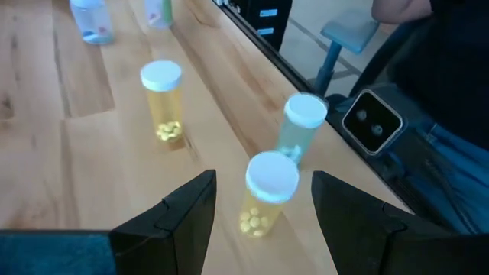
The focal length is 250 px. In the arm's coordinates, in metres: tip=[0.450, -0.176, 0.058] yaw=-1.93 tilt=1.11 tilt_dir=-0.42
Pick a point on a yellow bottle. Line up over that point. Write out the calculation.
Yellow bottle: at (272, 172)
Spot straight below the gripper: (264, 197)
Offset right in the picture ≈ 0.005 m
Offset up in the picture ≈ 0.013 m
Picture right, in the arm's axes = (cos(yaw), sin(yaw)) = (cos(-1.93), sin(-1.93)) = (-0.352, -0.936)
Picture up, in the arm's axes = (-sin(yaw), cos(yaw)) = (0.936, -0.352)
Move = offset right * picture right + offset up * picture up = 0.005 * (-0.352, -0.936) + 0.013 * (0.936, -0.352) = (0.010, -0.009) m
New position = tip + move = (0.450, -0.176) + (0.010, -0.009) = (0.460, -0.185) m
Length of the move = sqrt(0.010^2 + (-0.009)^2) = 0.013 m
Lined up already (within 0.02 m)? 0.013 < 0.02, so yes
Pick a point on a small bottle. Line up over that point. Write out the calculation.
Small bottle: at (162, 71)
Spot straight below the gripper: (264, 197)
Offset right in the picture ≈ -0.067 m
Offset up in the picture ≈ 0.087 m
Picture right, in the arm's axes = (cos(yaw), sin(yaw)) = (cos(-1.93), sin(-1.93)) = (-0.352, -0.936)
Picture up, in the arm's axes = (-sin(yaw), cos(yaw)) = (0.936, -0.352)
Move = offset right * picture right + offset up * picture up = -0.067 * (-0.352, -0.936) + 0.087 * (0.936, -0.352) = (0.105, 0.032) m
New position = tip + move = (0.450, -0.176) + (0.105, 0.032) = (0.555, -0.144) m
Length of the move = sqrt(0.105^2 + 0.032^2) = 0.110 m
Lined up already (within 0.02 m)? 0.110 >= 0.02, so no
